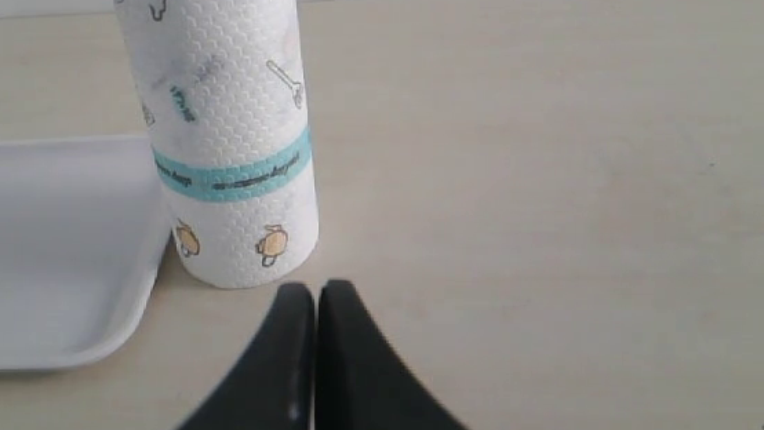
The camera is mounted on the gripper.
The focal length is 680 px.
Q: lateral offset of the tray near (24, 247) from the end effector's fingertips.
(A) 173 mm to the left
(B) 173 mm to the right

(A) 173 mm to the left

Moving forward 600 mm along where it's aimed, does the hand stay short of the tray?
(A) Yes
(B) No

(B) No

